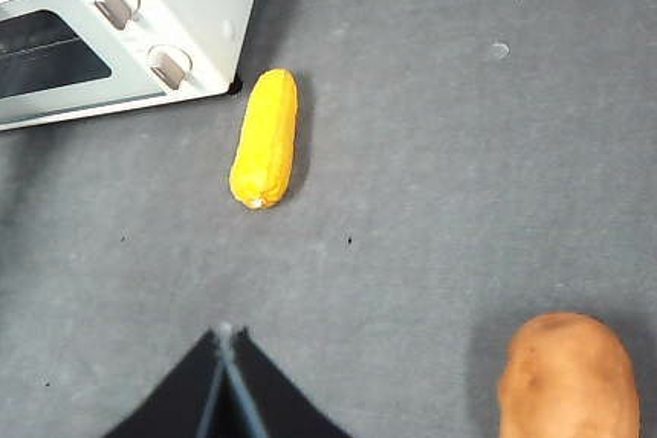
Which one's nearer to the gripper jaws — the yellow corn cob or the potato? the potato
